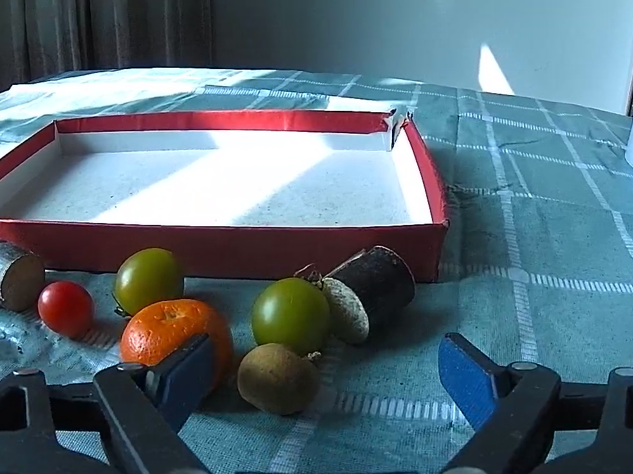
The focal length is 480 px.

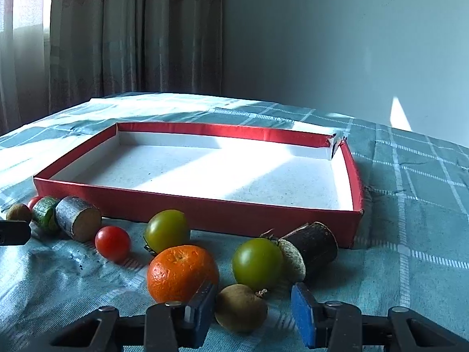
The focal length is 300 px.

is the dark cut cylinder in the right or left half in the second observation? right
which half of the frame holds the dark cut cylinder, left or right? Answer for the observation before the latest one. left
